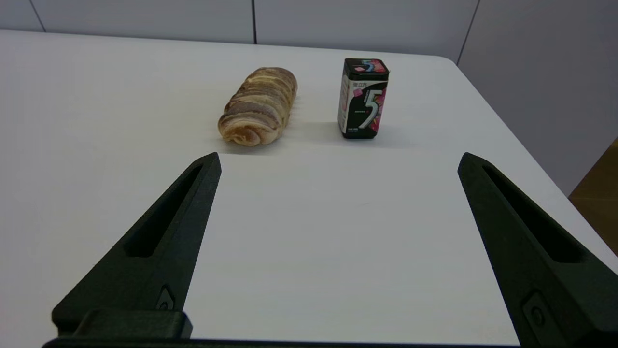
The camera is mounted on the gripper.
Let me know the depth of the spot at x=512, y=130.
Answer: 74.8 centimeters
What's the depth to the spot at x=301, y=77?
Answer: 49.9 centimeters
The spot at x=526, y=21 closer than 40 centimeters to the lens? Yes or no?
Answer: No
